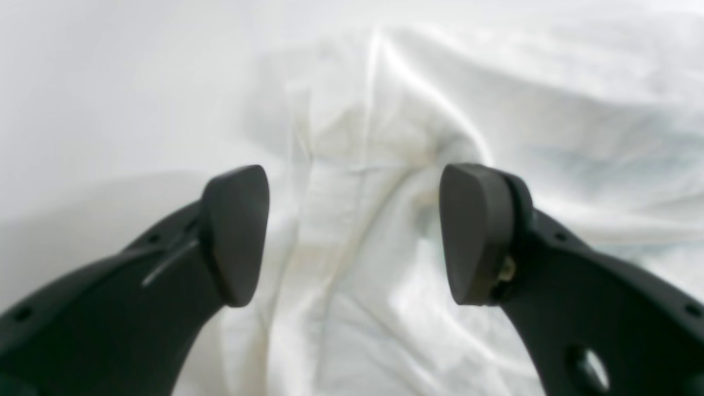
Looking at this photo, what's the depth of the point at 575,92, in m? 0.117
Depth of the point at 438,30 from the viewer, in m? 0.120
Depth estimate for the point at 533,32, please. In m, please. 0.119
